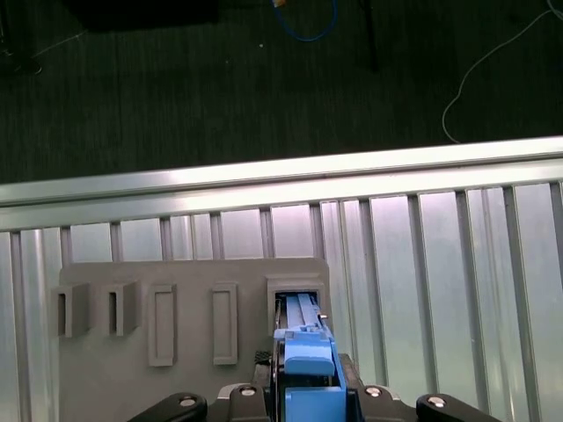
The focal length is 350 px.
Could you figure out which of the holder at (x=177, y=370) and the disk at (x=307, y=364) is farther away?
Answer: holder
